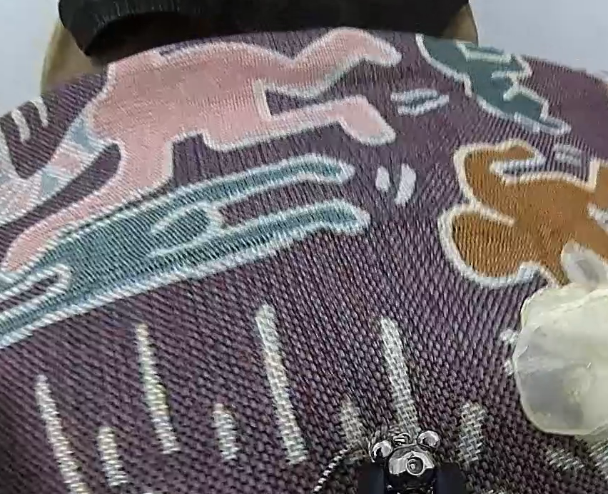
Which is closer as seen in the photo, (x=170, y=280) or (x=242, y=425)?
(x=242, y=425)

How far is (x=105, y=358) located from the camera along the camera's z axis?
0.155m

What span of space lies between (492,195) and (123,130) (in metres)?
0.227

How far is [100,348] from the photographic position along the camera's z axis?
158 millimetres

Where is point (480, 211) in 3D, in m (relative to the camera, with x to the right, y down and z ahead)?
(0.086, -0.020, 0.208)

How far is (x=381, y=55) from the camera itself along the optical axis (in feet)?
0.986

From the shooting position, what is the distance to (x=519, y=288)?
17.3cm

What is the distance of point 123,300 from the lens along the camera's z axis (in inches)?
6.84

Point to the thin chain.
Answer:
[317, 486]

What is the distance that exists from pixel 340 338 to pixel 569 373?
0.278 feet

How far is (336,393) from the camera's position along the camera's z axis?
0.466ft

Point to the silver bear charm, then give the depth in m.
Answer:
[407, 462], 0.107 m

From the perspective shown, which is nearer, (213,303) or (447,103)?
(213,303)

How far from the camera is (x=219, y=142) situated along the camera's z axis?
9.99 inches

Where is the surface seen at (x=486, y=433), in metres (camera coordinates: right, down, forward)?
(0.061, 0.062, 0.129)

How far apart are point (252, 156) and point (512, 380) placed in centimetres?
17.5

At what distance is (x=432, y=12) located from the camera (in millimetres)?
429

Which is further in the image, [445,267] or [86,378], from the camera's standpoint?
[445,267]

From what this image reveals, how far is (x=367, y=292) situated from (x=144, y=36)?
0.406 m
